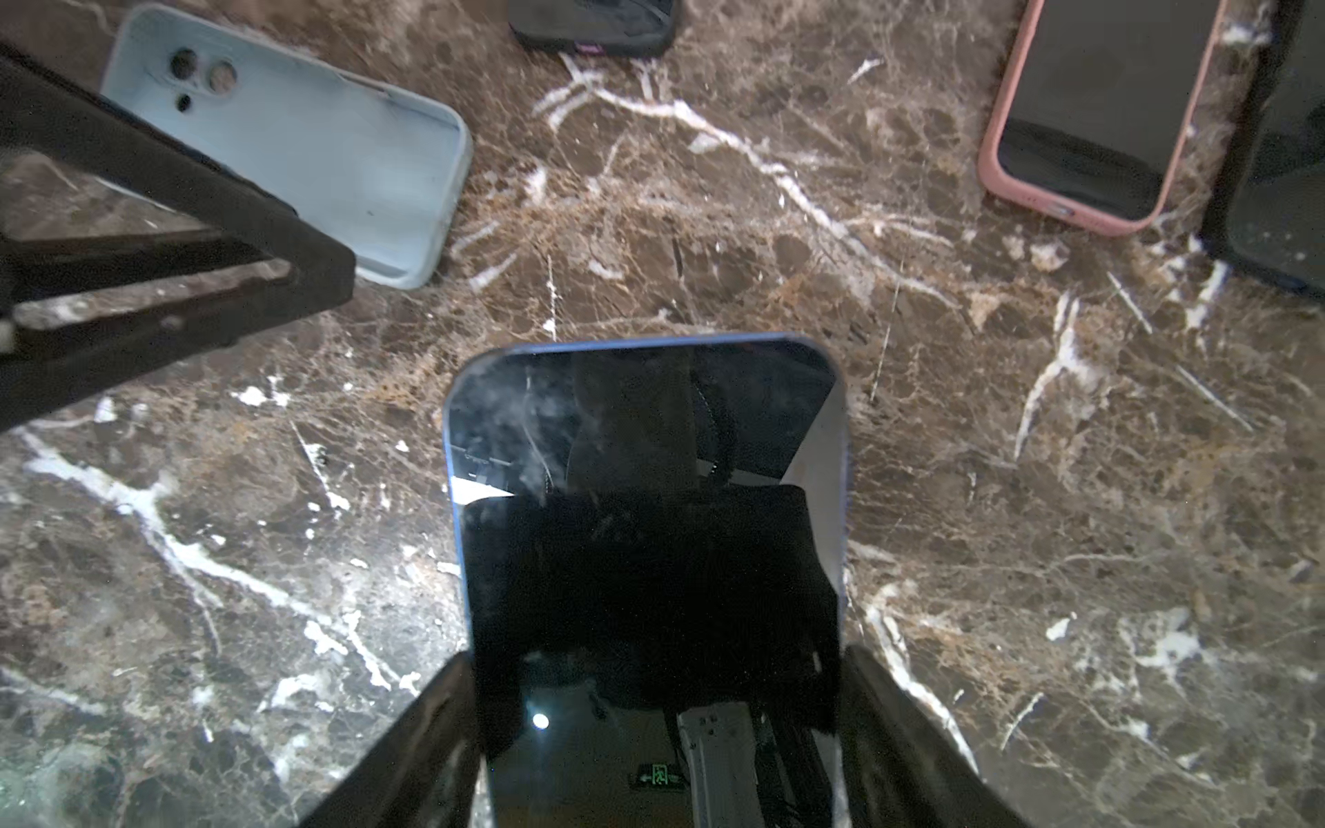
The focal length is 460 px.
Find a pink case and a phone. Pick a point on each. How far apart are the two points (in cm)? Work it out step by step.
Pink case: pixel (1032, 196), depth ≈ 19.3 cm
Phone: pixel (1106, 67), depth ≈ 19.4 cm
Offset in the image plane ≈ 6.0 cm
Depth offset = 19.4 − 19.3 = 0.1 cm
Total distance = √(offset in the image plane² + depth offset²) = √(6.0² + 0.1²) = 6.0 cm
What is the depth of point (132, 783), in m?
0.189
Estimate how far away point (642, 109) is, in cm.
20.3
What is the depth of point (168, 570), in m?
0.193
